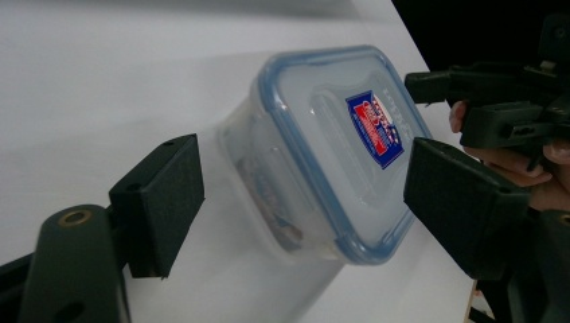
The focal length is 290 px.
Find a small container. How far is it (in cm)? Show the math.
Location: (326, 124)
Edge pixels: (279, 55), (391, 256)
Span in pixels = sqrt((391 - 279)^2 + (256 - 55)^2) = 230 px
True span: about 9.2 cm
Depth = focal length * true span / span in pixels = 290 * 9.2 / 230 = 11.6 cm
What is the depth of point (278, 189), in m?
0.121
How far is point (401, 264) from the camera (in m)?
0.211
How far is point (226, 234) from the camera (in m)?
0.131
